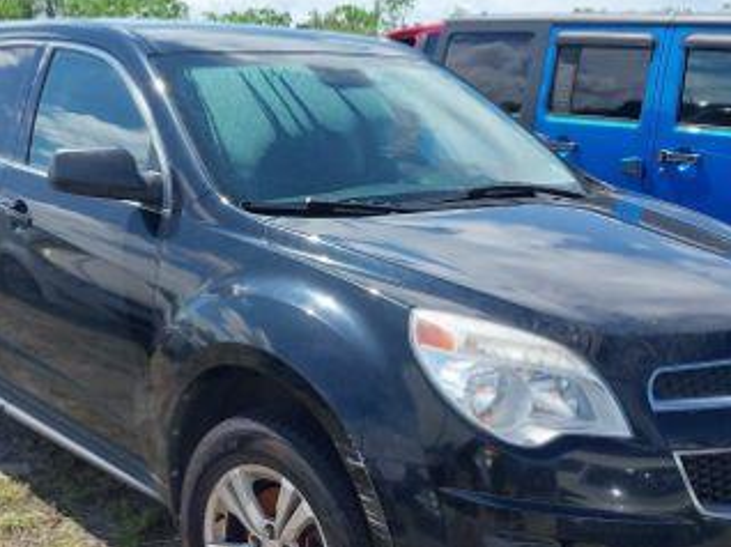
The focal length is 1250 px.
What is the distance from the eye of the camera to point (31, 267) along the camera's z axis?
4.22 metres

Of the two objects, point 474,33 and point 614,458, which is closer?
point 614,458

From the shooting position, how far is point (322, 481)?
3.03 m

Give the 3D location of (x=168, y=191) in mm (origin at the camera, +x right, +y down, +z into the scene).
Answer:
(-577, -239, 3676)

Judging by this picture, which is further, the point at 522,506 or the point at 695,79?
the point at 695,79

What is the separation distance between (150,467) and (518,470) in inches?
55.6

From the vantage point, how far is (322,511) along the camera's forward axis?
3.02 meters

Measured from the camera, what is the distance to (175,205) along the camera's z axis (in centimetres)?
365

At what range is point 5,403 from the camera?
4.56m

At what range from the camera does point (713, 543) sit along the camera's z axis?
2.82 meters

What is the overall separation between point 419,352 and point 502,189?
1.30m

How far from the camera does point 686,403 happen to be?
2902mm

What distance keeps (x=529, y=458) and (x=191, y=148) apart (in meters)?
1.52

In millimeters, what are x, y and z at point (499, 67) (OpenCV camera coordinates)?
(777, -1190, 7467)

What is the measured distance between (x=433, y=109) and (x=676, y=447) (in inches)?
74.9

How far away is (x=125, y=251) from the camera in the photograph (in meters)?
3.77

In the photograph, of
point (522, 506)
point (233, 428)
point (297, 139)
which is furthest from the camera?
point (297, 139)

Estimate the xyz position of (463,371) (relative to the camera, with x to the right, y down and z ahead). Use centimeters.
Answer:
(22, 22, 286)

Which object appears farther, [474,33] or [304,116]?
[474,33]

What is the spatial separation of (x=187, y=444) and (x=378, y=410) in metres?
0.87

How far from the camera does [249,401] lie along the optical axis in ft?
11.1

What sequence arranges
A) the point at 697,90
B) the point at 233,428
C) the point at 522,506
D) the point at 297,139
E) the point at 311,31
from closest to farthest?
the point at 522,506 < the point at 233,428 < the point at 297,139 < the point at 311,31 < the point at 697,90

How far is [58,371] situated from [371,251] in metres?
1.45
